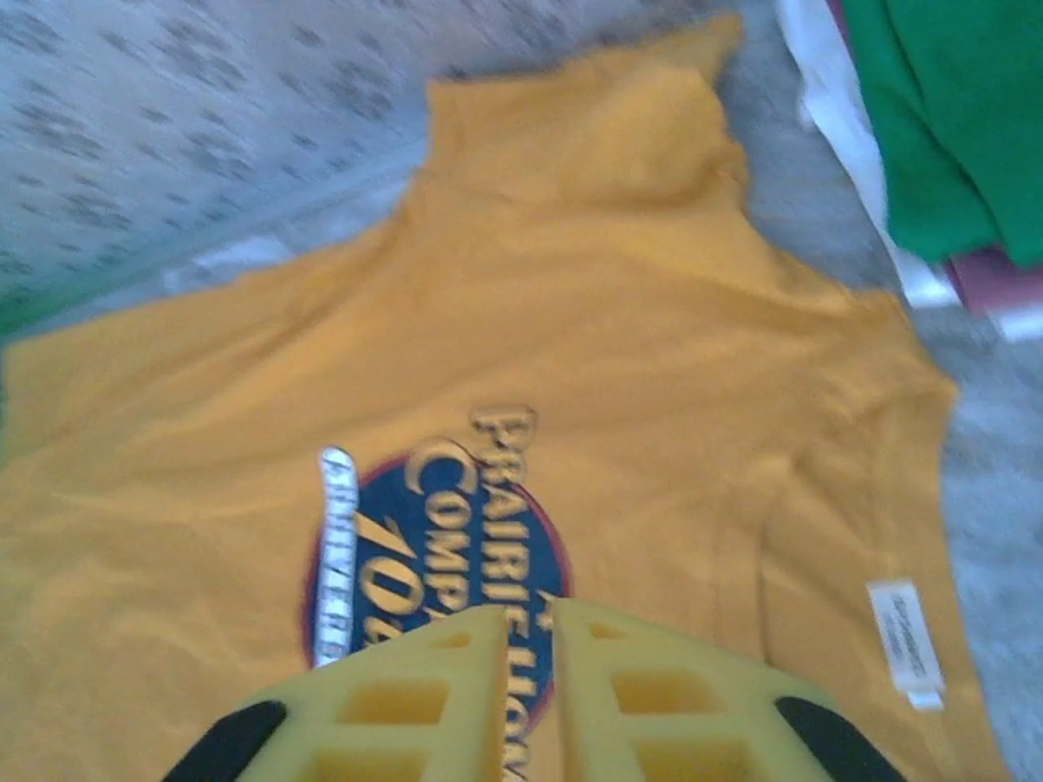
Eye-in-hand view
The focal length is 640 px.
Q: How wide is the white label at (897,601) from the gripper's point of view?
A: 1.7 centimetres
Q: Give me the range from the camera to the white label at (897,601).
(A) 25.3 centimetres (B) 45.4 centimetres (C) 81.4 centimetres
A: A
